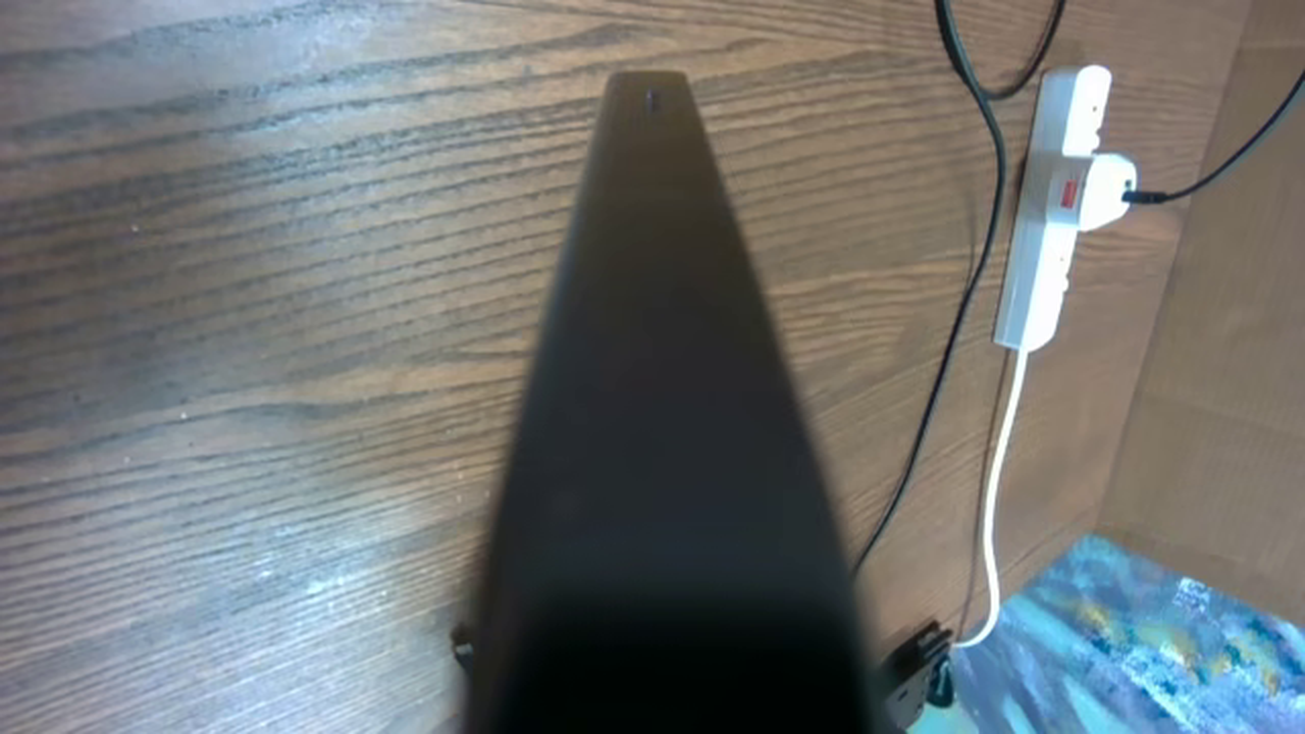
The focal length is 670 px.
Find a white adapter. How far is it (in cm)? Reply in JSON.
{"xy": [1075, 180], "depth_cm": 44.8}
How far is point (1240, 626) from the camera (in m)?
0.77
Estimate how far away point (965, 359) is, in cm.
51.5
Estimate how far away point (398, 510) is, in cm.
26.3
